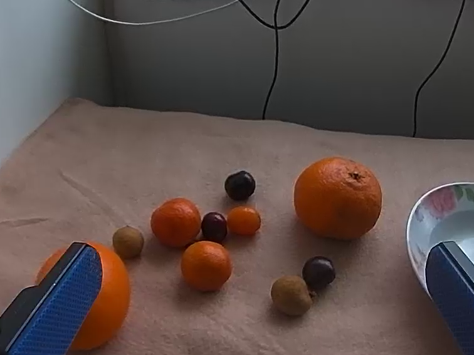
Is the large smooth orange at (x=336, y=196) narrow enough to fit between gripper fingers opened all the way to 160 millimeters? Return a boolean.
True

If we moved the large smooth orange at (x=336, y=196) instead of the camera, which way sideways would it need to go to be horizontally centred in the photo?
Left.

